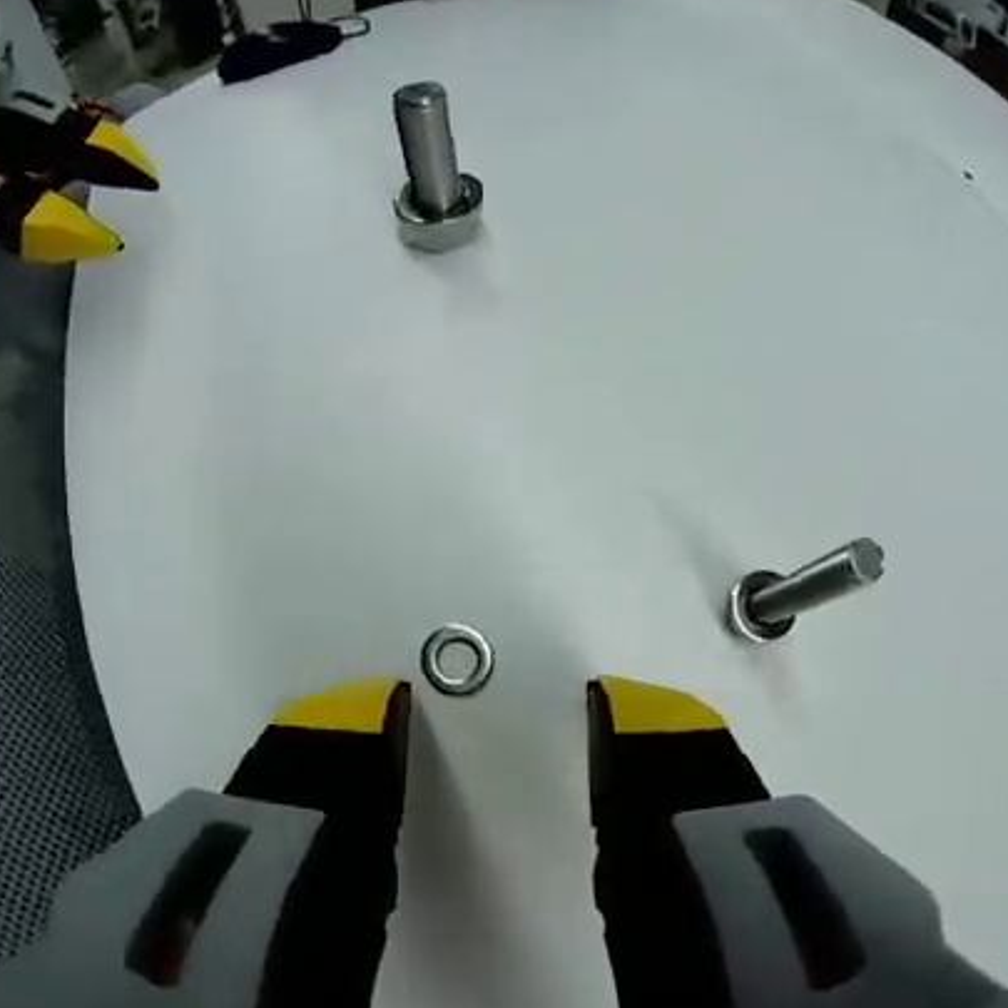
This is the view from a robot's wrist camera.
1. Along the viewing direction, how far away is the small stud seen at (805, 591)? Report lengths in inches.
4
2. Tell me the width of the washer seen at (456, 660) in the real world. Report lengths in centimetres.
2
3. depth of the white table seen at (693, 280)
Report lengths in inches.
7
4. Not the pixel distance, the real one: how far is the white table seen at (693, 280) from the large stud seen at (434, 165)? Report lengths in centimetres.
11
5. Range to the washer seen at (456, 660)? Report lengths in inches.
5
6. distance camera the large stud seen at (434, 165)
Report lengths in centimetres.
17
